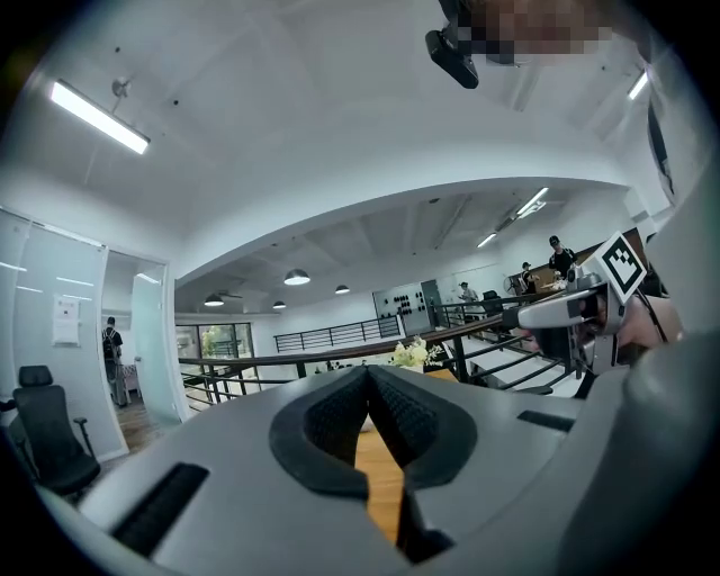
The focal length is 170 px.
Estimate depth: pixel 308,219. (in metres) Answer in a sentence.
The distance between the lens and pixel 308,219 is 1.46 m.
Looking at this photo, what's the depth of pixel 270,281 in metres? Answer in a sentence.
The distance between the camera and pixel 270,281 comes out to 6.91 m.
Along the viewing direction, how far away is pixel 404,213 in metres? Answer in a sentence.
The photo places pixel 404,213 at a depth of 4.43 m.
